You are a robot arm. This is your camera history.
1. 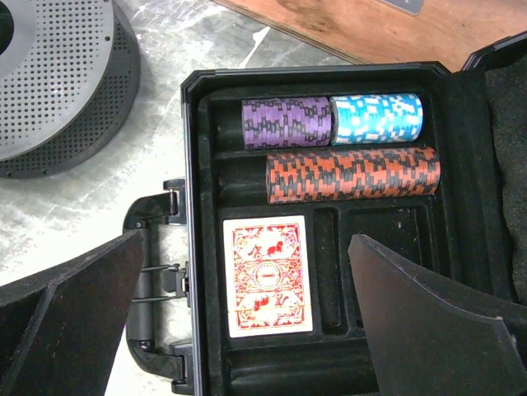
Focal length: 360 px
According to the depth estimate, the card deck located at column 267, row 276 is 0.281 m from the camera.
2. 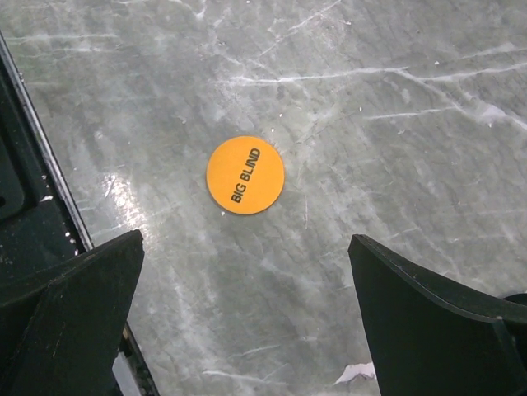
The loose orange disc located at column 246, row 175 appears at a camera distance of 0.220 m.
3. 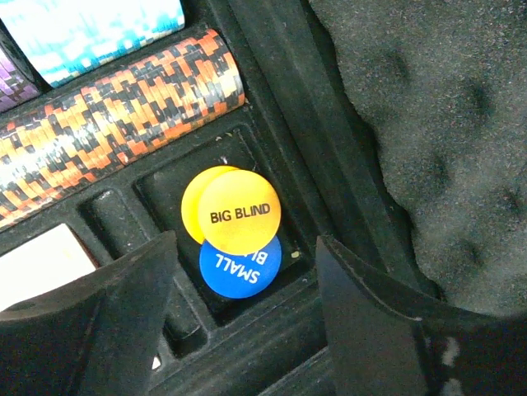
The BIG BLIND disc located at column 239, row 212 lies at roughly 0.200 m from the camera.
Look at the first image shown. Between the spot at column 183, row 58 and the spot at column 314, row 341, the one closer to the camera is the spot at column 314, row 341.
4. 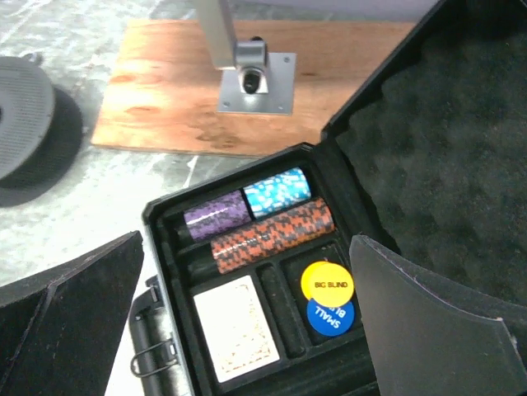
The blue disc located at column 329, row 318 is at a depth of 0.377 m.
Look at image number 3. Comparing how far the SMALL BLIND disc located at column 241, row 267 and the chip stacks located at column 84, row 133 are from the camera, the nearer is the chip stacks.
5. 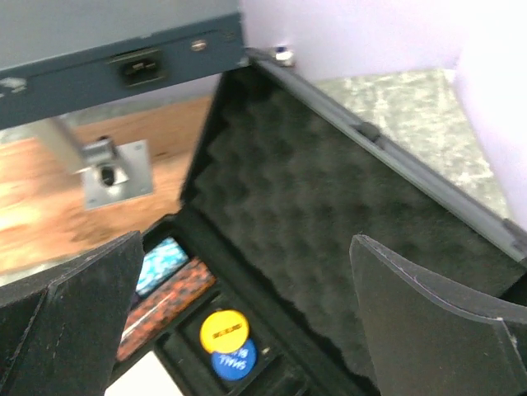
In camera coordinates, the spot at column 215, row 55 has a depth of 0.233 m.
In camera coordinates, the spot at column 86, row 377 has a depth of 0.101 m.
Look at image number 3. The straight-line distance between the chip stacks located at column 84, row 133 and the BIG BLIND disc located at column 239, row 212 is 0.088 m.
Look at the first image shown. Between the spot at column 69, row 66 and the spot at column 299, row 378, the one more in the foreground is the spot at column 69, row 66.
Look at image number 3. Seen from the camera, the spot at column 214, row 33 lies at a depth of 0.163 m.
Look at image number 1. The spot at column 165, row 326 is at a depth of 0.296 m.
